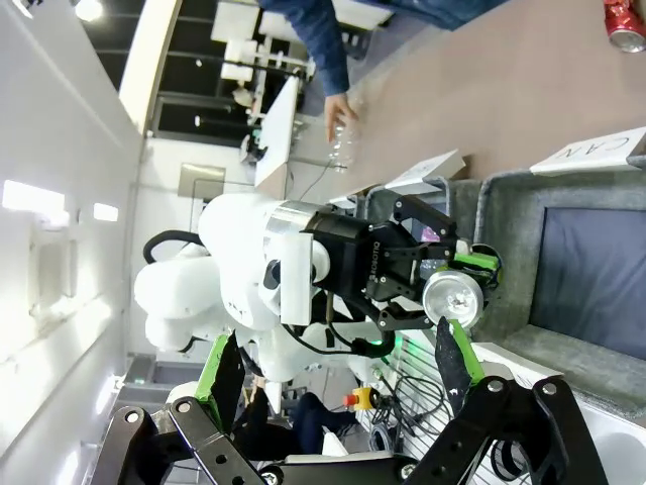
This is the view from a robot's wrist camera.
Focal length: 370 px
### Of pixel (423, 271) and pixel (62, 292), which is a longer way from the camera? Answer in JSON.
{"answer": "pixel (62, 292)"}

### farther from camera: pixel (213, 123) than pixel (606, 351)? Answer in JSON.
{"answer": true}

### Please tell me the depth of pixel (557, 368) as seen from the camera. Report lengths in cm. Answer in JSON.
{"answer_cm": 36}

